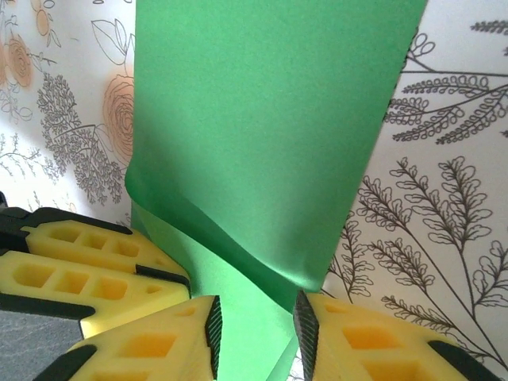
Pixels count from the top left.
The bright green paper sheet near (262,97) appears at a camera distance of 9.3cm.
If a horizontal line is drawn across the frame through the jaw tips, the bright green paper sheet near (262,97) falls above it.
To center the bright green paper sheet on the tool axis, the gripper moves 0.1cm right and 5.8cm up.
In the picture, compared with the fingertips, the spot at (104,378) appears lower.
